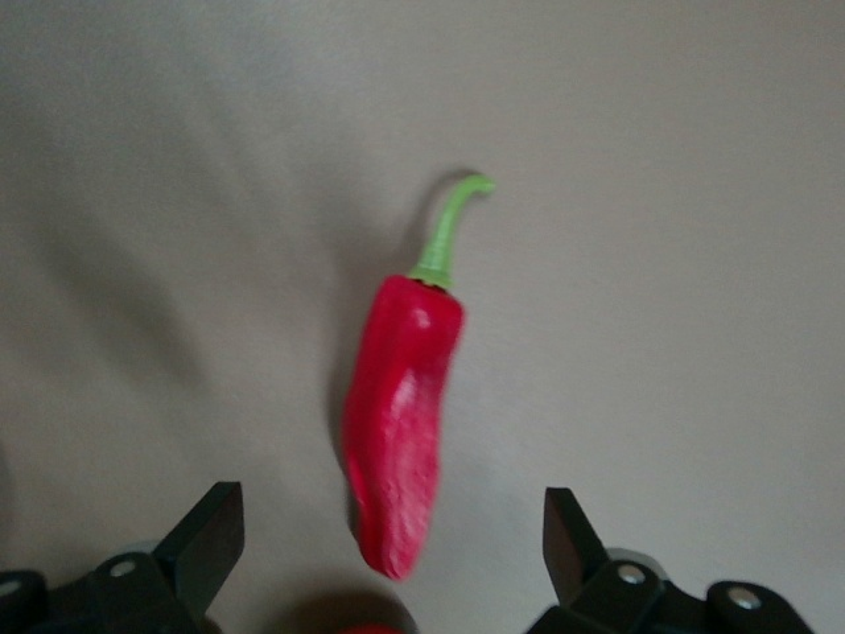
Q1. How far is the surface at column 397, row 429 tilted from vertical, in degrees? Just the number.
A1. 87

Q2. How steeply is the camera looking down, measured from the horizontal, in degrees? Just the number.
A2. 72

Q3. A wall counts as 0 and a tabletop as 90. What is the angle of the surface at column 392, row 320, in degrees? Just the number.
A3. 34

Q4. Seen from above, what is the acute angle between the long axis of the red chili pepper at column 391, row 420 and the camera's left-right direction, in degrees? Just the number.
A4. 76

